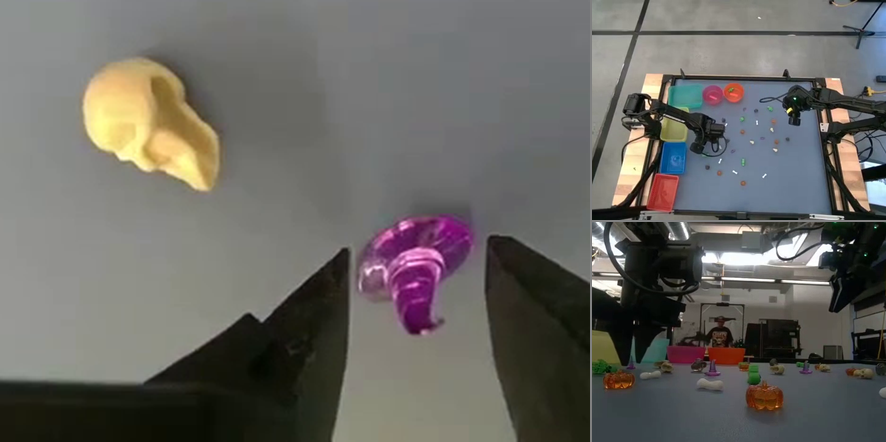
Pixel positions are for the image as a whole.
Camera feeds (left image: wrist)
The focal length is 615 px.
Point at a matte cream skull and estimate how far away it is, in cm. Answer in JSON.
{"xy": [152, 122], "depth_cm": 9.5}
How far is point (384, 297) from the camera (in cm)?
11.9
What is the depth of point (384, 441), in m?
0.135
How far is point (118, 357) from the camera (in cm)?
13.0
